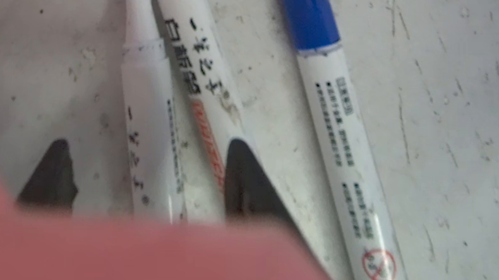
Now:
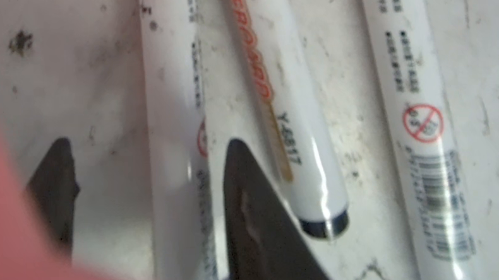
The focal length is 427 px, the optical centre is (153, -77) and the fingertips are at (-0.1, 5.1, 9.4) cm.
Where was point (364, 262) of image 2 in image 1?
out of view
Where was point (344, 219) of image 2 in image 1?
out of view
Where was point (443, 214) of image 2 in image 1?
out of view
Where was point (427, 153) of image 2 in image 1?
out of view
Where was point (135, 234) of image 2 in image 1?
out of view
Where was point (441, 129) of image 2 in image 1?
[394, 271]
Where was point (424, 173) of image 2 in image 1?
out of view
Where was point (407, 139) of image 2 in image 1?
out of view
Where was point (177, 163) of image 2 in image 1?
out of view
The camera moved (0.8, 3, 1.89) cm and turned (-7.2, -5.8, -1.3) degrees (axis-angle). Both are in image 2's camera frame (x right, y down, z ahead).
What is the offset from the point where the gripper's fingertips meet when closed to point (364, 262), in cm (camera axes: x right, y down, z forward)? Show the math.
Match in image 1: out of view, so can't triangulate
Depth ≈ 11.2 cm
Right of the camera ≈ 5.6 cm
Down from the camera ≈ 8.4 cm
Offset = (right, down, depth) − fingertips = (5.6, 8.4, 11.2) − (-0.1, 5.1, 9.4) = (5.7, 3.3, 1.8) cm
Between the fingers? no
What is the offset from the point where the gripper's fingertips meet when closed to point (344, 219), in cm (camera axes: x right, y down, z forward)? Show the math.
Match in image 1: out of view, so can't triangulate
Depth ≈ 9.8 cm
Right of the camera ≈ 4.4 cm
Down from the camera ≈ 6.4 cm
Offset = (right, down, depth) − fingertips = (4.4, 6.4, 9.8) − (-0.1, 5.1, 9.4) = (4.5, 1.3, 0.4) cm
Between the fingers? maybe
